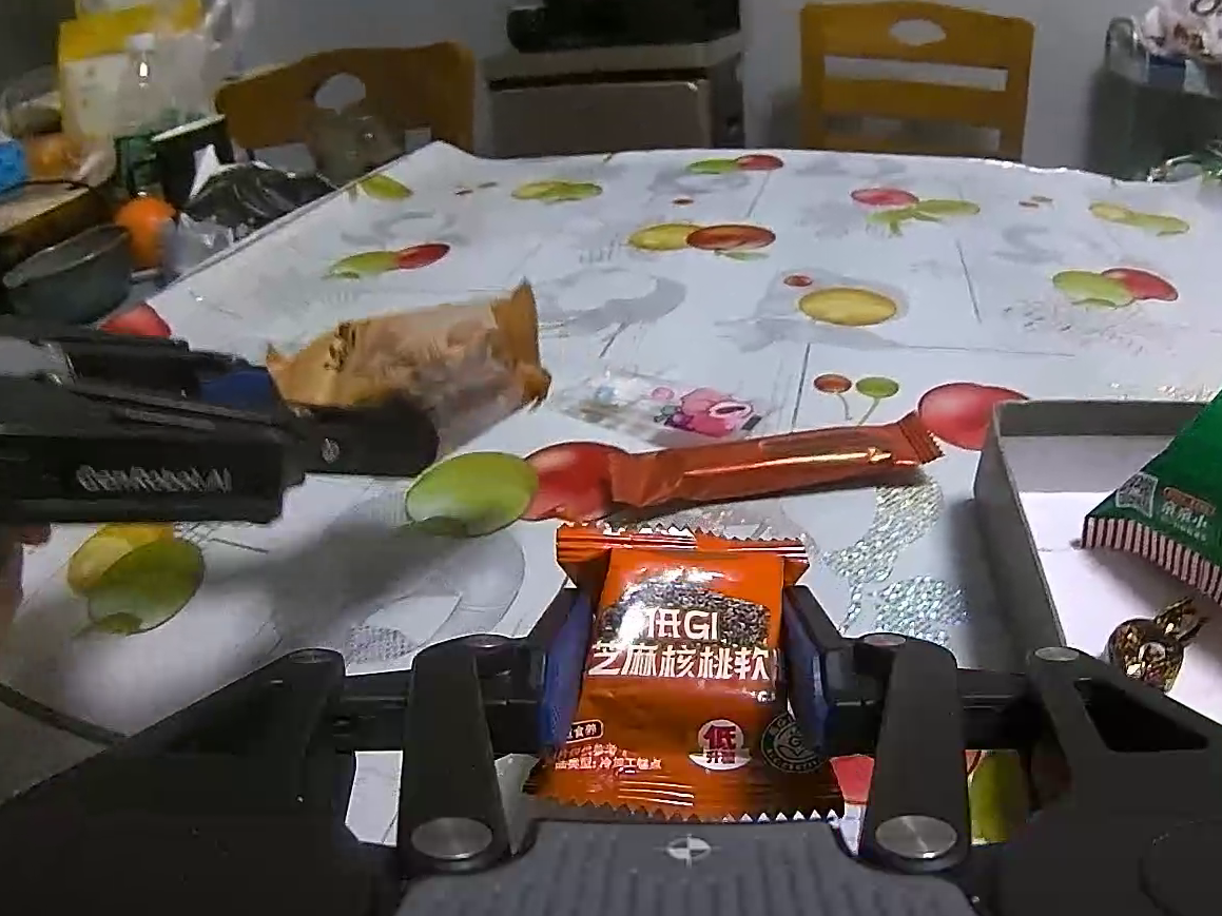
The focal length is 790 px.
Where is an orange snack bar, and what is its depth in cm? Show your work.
Location: (720, 472)
Edges: (610, 486), (935, 442)
Size in the image = sqrt((935 - 610)^2 + (486 - 442)^2) = 328 px
Real size ≈ 12.5 cm
Distance = focal length * real size / size in the image = 790 * 12.5 / 328 = 30.1 cm
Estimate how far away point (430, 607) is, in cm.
24.6
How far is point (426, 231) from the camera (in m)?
0.61
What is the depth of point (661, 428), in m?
0.33
